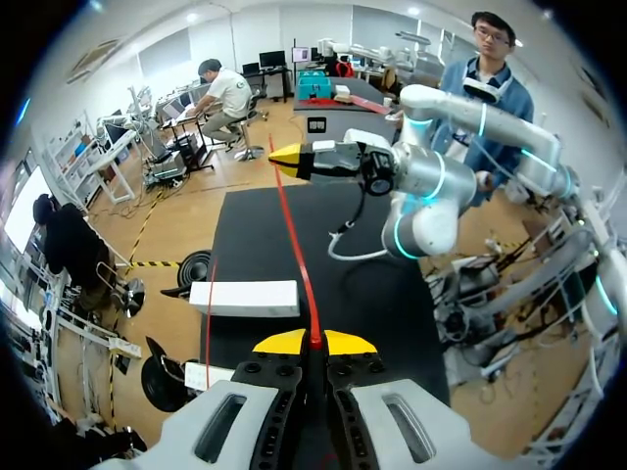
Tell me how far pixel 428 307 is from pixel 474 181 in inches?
15.54

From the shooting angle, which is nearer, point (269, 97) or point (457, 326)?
point (457, 326)

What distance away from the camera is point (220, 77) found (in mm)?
1331

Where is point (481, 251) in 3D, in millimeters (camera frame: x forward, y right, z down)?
(1593, 1616, 92)

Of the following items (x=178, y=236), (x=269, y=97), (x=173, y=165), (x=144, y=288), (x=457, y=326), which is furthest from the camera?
(x=269, y=97)

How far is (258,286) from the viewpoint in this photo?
1.541ft

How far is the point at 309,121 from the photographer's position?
1505mm

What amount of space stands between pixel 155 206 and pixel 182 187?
42.0 centimetres

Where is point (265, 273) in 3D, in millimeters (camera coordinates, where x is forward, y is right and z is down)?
(610, -158, 96)

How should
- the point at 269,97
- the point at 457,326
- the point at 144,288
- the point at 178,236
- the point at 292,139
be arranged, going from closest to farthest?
the point at 457,326 → the point at 144,288 → the point at 178,236 → the point at 292,139 → the point at 269,97

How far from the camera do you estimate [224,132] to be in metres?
1.903

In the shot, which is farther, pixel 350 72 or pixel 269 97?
pixel 269 97

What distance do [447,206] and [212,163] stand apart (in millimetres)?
2741

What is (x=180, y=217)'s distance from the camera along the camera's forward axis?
1.779 m

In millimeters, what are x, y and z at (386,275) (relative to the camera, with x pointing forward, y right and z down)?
(615, 211, 105)

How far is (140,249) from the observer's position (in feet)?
5.059

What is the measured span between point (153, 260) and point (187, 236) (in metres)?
0.433

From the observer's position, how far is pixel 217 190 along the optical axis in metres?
2.007

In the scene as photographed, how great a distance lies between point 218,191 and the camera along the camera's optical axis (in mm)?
1993

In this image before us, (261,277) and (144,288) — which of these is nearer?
(261,277)

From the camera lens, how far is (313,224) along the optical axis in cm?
72.2

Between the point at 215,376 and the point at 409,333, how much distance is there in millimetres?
513

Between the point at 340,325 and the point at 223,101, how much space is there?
2163 millimetres
